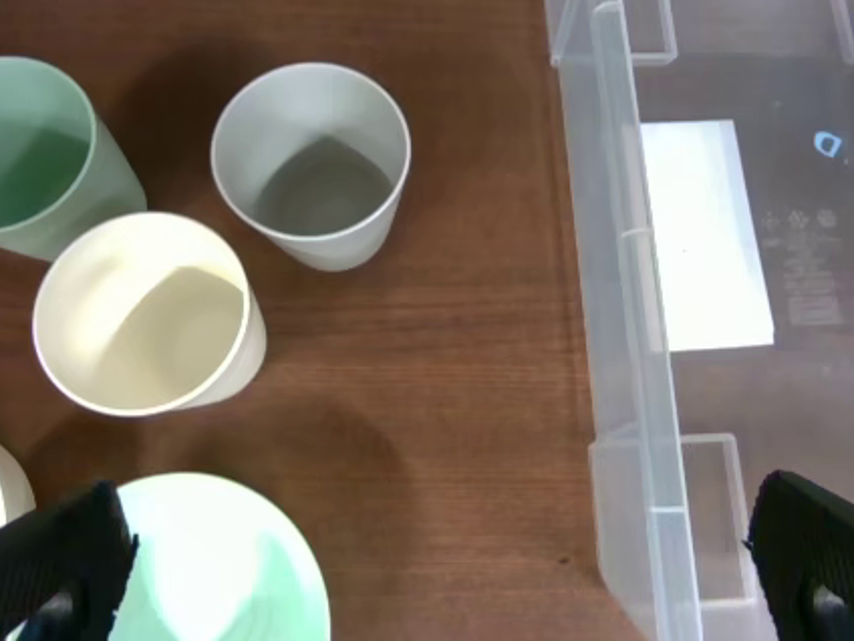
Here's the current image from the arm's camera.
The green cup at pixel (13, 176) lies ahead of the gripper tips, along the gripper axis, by 0.226 m.
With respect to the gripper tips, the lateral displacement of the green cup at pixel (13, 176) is 0.206 m to the left.
